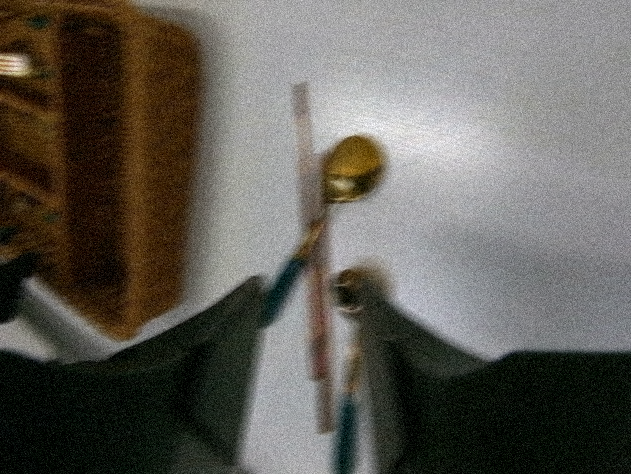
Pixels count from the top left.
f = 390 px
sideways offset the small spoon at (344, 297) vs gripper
Right 2 cm.
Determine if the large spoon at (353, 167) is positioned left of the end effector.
No.
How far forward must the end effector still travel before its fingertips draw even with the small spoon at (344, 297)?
6 cm.
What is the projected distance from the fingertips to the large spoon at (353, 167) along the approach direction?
12 cm.
